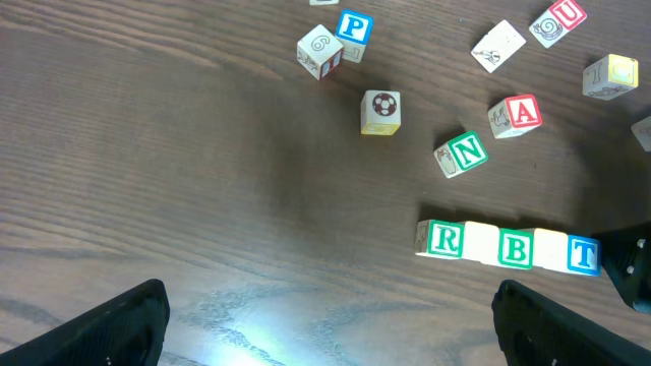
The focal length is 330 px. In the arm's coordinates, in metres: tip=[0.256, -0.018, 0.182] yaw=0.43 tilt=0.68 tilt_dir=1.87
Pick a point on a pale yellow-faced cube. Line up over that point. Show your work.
Pale yellow-faced cube: at (380, 102)
Where the gripper would land: (302, 270)
Offset right in the image ≈ 0.063 m
Offset up in the image ≈ 0.142 m
Image right, in the arm's axes = (cos(yaw), sin(yaw)) = (cos(0.43), sin(0.43)) = (0.909, 0.417)
Image up, in the arm's axes = (-sin(yaw), cos(yaw)) = (-0.417, 0.909)
Move = offset right × image right + offset up × image up = 0.063 × (0.909, 0.417) + 0.142 × (-0.417, 0.909) = (-0.002, 0.155) m
Goal = tip + move = (0.256, -0.018) + (-0.002, 0.155) = (0.254, 0.137) m
Distance to move = √((-0.002)² + 0.155²) = 0.155 m
Lined up already (within 0.02 m)? 0.155 ≥ 0.02, so no
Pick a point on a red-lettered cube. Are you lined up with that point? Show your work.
Red-lettered cube: at (514, 116)
Where the gripper would land: (302, 270)
Offset right in the image ≈ 0.183 m
Offset up in the image ≈ 0.135 m
Image right, in the arm's axes = (cos(yaw), sin(yaw)) = (cos(0.43), sin(0.43)) = (0.909, 0.417)
Image up, in the arm's axes = (-sin(yaw), cos(yaw)) = (-0.417, 0.909)
Move = offset right × image right + offset up × image up = 0.183 × (0.909, 0.417) + 0.135 × (-0.417, 0.909) = (0.110, 0.199) m
Goal = tip + move = (0.256, -0.018) + (0.110, 0.199) = (0.366, 0.181) m
Distance to move = √(0.110² + 0.199²) = 0.227 m
Lined up (within 0.02 m)? 0.227 ≥ 0.02, so no
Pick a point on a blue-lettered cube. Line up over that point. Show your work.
Blue-lettered cube: at (356, 23)
Where the gripper would land: (302, 270)
Offset right in the image ≈ 0.042 m
Offset up in the image ≈ 0.216 m
Image right, in the arm's axes = (cos(yaw), sin(yaw)) = (cos(0.43), sin(0.43)) = (0.909, 0.417)
Image up, in the arm's axes = (-sin(yaw), cos(yaw)) = (-0.417, 0.909)
Move = offset right × image right + offset up × image up = 0.042 × (0.909, 0.417) + 0.216 × (-0.417, 0.909) = (-0.052, 0.214) m
Goal = tip + move = (0.256, -0.018) + (-0.052, 0.214) = (0.204, 0.196) m
Distance to move = √((-0.052)² + 0.214²) = 0.220 m
Lined up already (within 0.02 m)? 0.220 ≥ 0.02, so no
